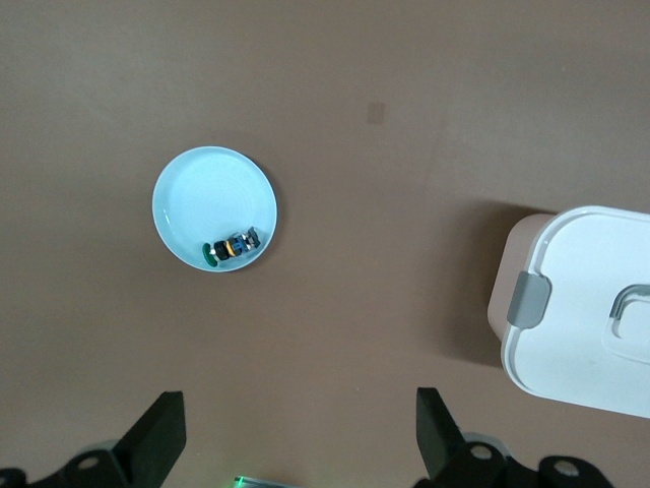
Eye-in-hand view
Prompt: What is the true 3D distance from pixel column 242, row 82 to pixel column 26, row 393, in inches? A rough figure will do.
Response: 25

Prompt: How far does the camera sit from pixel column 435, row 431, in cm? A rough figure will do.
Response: 12

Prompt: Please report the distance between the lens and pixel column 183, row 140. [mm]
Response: 573

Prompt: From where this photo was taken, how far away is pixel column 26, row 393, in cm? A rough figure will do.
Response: 67

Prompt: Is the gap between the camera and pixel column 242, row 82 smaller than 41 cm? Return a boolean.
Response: false

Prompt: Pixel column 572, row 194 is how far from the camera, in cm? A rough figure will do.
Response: 57

